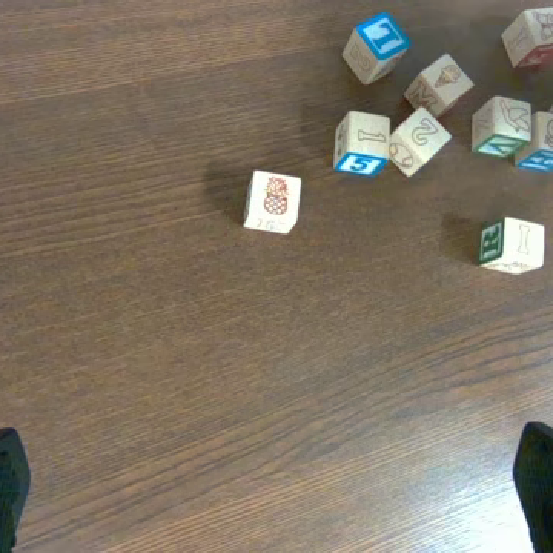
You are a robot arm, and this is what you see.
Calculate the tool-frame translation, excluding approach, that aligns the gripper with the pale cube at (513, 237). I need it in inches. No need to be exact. right: 6, down: 2
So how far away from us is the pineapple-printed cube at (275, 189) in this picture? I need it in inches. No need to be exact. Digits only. 12
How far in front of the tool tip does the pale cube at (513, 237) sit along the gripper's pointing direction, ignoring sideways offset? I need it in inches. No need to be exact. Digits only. 10
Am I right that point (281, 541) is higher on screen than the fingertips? no
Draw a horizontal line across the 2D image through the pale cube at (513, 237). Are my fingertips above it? no
